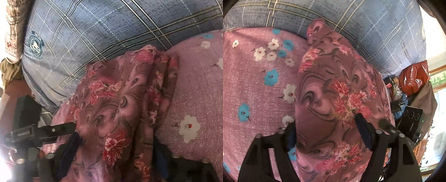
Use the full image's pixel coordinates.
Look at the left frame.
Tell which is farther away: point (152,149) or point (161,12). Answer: point (161,12)
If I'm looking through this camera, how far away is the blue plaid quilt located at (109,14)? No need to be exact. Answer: 20 cm
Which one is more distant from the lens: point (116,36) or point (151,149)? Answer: point (116,36)
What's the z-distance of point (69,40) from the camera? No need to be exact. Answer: 30 cm
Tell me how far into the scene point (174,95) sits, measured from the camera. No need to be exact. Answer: 11 cm
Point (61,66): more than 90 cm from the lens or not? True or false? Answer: false
